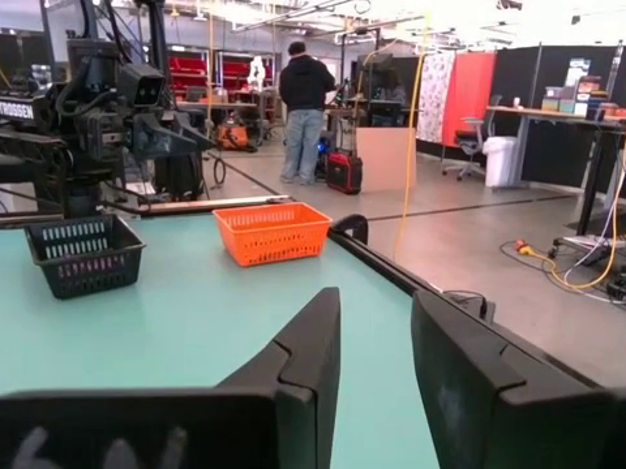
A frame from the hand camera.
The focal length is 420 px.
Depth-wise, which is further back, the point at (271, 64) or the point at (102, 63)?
The more distant is the point at (271, 64).

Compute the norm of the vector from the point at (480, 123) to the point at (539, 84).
Roughly 1.9 ft in a straight line.

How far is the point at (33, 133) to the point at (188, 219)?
It's about 0.9 ft.

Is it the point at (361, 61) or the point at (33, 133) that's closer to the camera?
The point at (33, 133) is closer.

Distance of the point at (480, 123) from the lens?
It's 12.6 ft away.

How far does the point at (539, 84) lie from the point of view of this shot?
Somewhere near 11.3 ft.

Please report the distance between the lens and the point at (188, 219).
That's 2.7 ft.

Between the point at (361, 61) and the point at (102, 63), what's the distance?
About 13.0 ft apart.

